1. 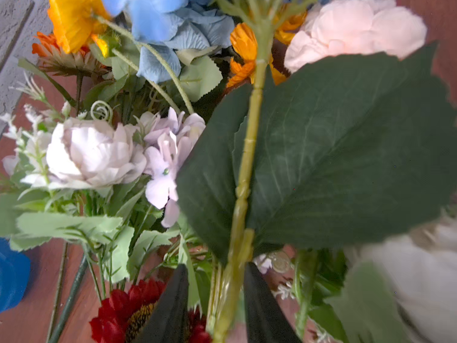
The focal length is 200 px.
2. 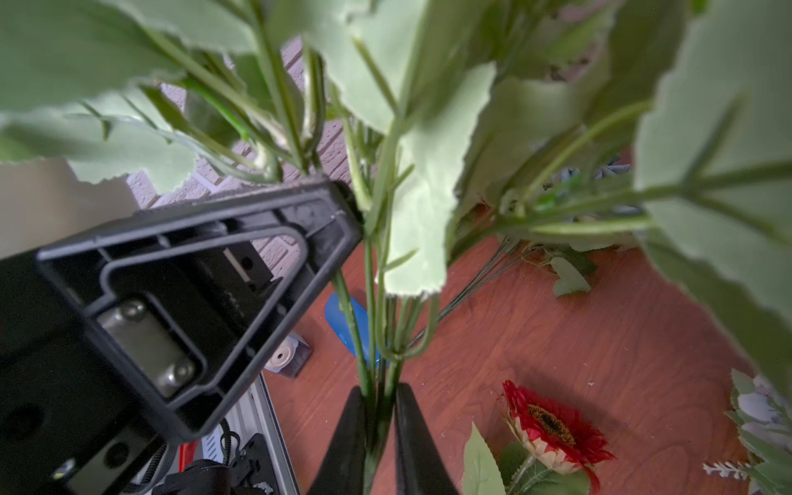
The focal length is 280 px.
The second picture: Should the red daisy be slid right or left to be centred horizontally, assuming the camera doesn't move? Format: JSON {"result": "left"}
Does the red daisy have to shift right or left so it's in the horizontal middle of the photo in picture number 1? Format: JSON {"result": "right"}
